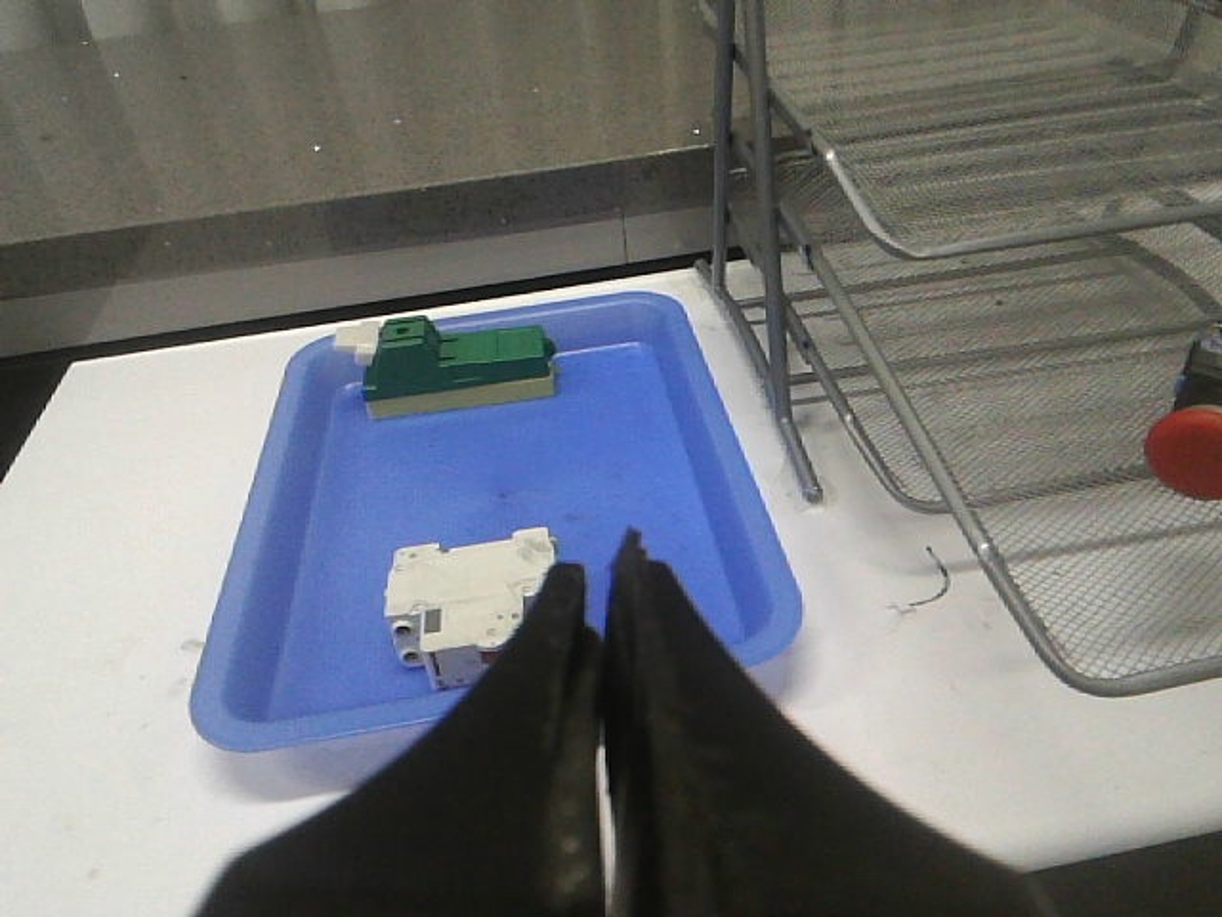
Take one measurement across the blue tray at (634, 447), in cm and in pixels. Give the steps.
Actual span ≈ 25.6 cm
Edges: (234, 555), (745, 465)
Apparent span = sqrt((745 - 234)^2 + (555 - 465)^2) = 519 px
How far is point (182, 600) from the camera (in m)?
0.480
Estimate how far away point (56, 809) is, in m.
0.387
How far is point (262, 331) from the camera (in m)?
0.711
